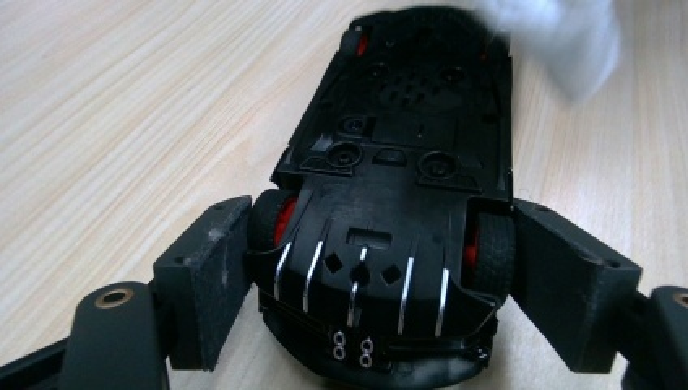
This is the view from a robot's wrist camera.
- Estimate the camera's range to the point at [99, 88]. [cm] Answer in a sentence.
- I'd estimate 19.3cm.
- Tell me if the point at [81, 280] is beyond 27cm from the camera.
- No.
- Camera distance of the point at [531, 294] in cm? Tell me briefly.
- Estimated at 8.0cm.
